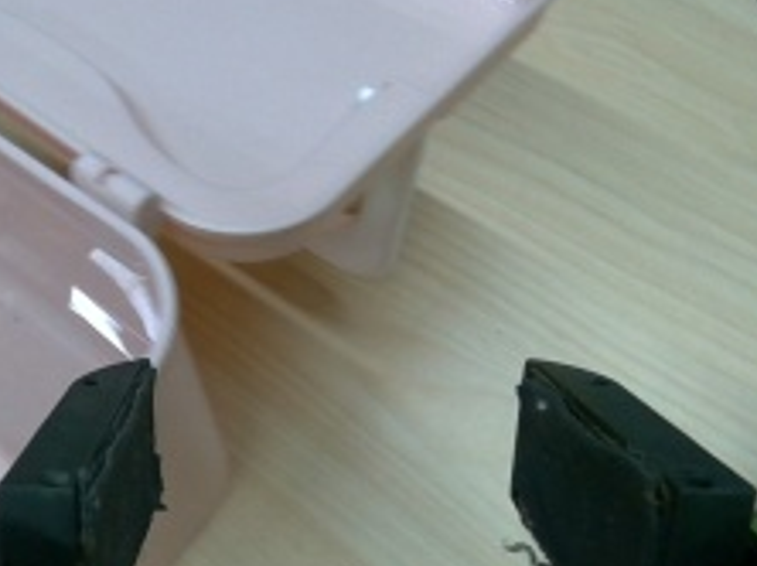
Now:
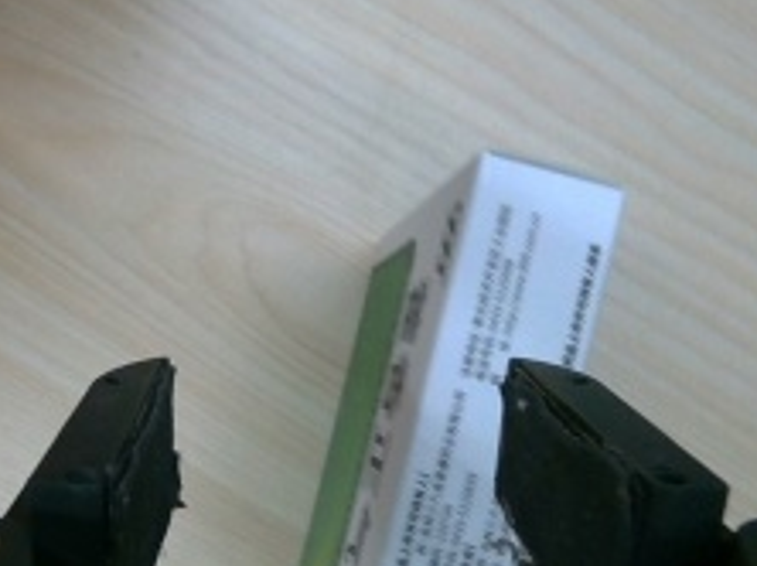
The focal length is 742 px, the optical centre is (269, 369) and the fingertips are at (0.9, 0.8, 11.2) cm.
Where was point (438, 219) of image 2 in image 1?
out of view
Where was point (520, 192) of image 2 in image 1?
out of view
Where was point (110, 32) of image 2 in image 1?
[475, 314]
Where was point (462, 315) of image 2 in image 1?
out of view
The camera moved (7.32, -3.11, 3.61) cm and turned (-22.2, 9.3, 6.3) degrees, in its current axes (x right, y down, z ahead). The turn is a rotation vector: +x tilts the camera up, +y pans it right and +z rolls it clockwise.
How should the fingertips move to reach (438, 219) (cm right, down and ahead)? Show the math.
Same point in image 1: out of view, so can't triangulate
Estimated depth ~ 15.5 cm
Right of the camera = (x - centre x) * depth / focal length = (438 - 269) * 15.5 / 742 = 3.5 cm
Down from the camera = (y - centre y) * depth / focal length = (219 - 369) * 15.5 / 742 = -3.1 cm
From the fingertips = (right, down, depth) - fingertips = (3.5, -3.1, 15.5) - (0.9, 0.8, 11.2) = (2.6, -3.9, 4.3) cm
Between the fingers? no
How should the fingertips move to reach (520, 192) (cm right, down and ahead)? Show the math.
Same point in image 1: out of view, so can't triangulate
Estimated depth ~ 13.4 cm
Right of the camera = (x - centre x) * depth / focal length = (520 - 269) * 13.4 / 742 = 4.5 cm
Down from the camera = (y - centre y) * depth / focal length = (192 - 369) * 13.4 / 742 = -3.2 cm
From the fingertips = (right, down, depth) - fingertips = (4.5, -3.2, 13.4) - (0.9, 0.8, 11.2) = (3.6, -4.0, 2.2) cm
Between the fingers? no
